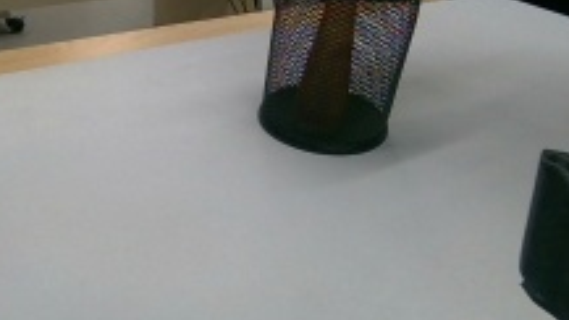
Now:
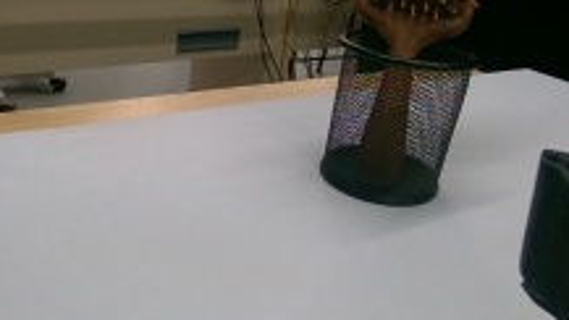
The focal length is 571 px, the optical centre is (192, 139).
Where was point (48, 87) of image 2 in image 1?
[5, 28]
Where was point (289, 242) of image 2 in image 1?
[216, 205]
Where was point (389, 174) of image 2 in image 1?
[331, 120]
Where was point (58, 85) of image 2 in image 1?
[16, 25]
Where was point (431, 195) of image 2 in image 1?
[378, 141]
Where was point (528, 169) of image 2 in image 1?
[486, 104]
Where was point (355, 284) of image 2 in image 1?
[285, 252]
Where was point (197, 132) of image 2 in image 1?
[127, 78]
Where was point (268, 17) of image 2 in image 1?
out of view
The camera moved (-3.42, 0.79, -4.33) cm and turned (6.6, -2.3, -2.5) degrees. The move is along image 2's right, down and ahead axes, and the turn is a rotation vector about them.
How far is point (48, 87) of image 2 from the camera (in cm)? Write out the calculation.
Same point in image 1: (5, 28)
Lens distortion: small
Corrected for the turn = (5, 28) rotated by (-6.6, 2.3, 2.5) degrees = (36, 89)
Parallax in x = 36 - 48 = -12 px
Pixels from centre = 36 - 192 = -156 px
Depth = (focal length * move right - pixels from centre * move ahead) / parallax = (571 * (-3.42) - (-156) * (-4.33)) / (-12) = (-1952.82 - 675.48) / (-12) = -2628.3 / (-12) = 219.0 cm
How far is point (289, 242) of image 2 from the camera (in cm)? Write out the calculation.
Same point in image 1: (216, 205)
Lens distortion: small
Corrected for the turn = (216, 205) rotated by (-6.6, 2.3, 2.5) degrees = (235, 275)
Parallax in x = 235 - 289 = -54 px
Pixels from centre = 235 - 192 = 43 px
Depth = (focal length * move right - pixels from centre * move ahead) / parallax = (571 * (-3.42) - 43 * (-4.33)) / (-54) = (-1952.82 - (-186.19)) / (-54) = -1766.63 / (-54) = 32.7 cm
